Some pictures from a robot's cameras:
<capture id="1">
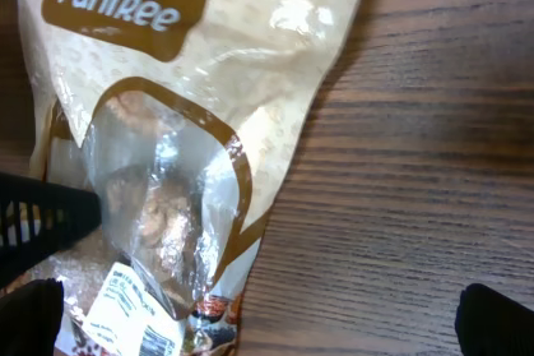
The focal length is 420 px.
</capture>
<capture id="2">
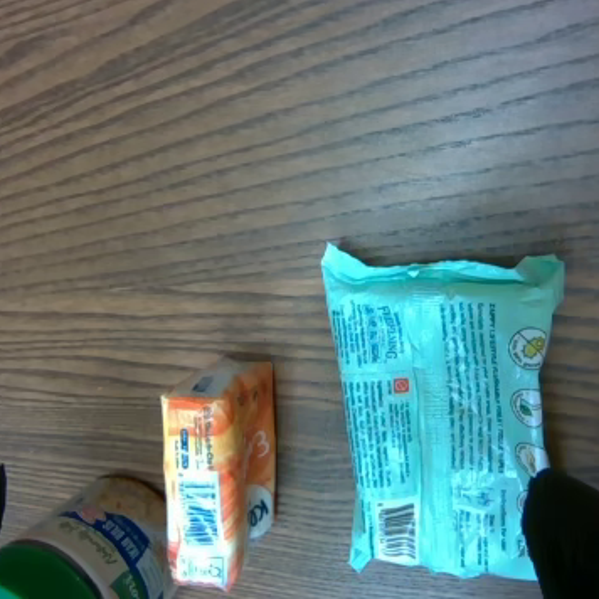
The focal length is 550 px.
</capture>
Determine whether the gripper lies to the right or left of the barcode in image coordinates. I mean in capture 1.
right
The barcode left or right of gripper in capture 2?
right
